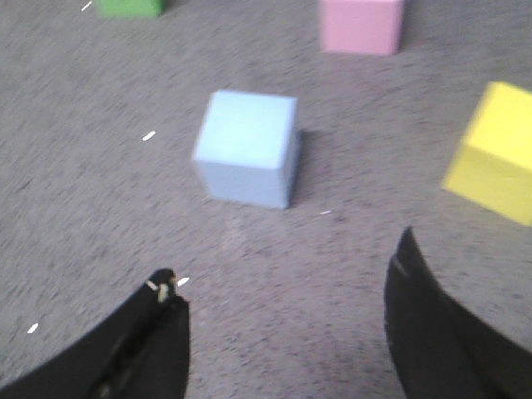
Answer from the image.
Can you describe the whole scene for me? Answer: Several coloured blocks are spread out on a speckled grey surface, in light blue, yellow, pink and green. The pink, green and yellow ones are cut off by the edges of the photo. Two dark gripper fingers reach in from the bottom.
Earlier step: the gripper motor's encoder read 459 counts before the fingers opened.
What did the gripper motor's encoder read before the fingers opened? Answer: It read 459 counts.
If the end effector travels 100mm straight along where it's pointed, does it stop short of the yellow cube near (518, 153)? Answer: Yes.
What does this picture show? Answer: It shows a gripper's two dark fingers above a speckled grey surface with a few coloured blocks on it.
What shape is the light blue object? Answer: It is shaped like a cube.
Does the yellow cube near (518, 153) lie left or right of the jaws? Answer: right
